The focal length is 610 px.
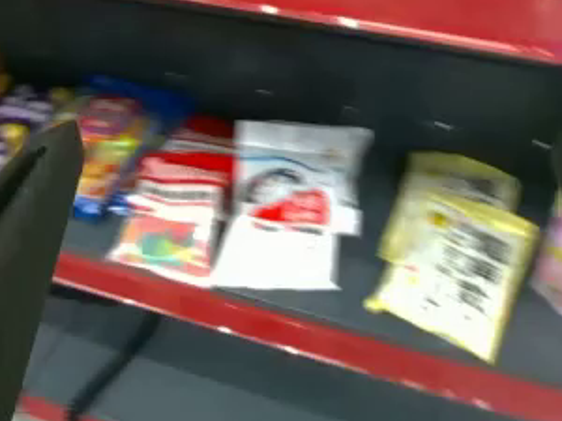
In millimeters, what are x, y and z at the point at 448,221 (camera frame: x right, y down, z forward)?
(199, 13, 738)

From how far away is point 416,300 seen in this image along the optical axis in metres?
0.668

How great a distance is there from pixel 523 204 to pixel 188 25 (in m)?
0.493

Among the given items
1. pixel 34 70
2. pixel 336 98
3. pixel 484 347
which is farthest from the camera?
pixel 34 70

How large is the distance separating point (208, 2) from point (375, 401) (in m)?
0.814

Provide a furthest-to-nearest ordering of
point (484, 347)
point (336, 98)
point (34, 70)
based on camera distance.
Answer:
point (34, 70), point (336, 98), point (484, 347)

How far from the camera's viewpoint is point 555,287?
0.677 metres

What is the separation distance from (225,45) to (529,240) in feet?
1.479

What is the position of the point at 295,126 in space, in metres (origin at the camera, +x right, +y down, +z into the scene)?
(0.019, -0.107, 0.784)

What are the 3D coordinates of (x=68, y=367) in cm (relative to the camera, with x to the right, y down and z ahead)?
(-36.4, 27.0, 108.2)

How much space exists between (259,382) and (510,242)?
0.516 m

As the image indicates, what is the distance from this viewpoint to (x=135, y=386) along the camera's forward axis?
1.064 m

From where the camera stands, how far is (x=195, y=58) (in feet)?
2.775

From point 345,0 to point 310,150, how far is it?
1.335 ft

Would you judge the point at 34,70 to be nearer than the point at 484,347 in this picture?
No

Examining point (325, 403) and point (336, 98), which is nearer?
point (336, 98)

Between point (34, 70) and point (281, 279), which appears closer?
point (281, 279)

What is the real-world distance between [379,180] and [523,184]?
7.52 inches

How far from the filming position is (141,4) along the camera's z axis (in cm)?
80.7

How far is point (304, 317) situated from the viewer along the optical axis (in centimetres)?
67.8

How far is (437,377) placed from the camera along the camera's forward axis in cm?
66.6

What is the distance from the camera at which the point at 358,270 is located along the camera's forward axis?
2.344ft

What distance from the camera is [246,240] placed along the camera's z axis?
2.333ft
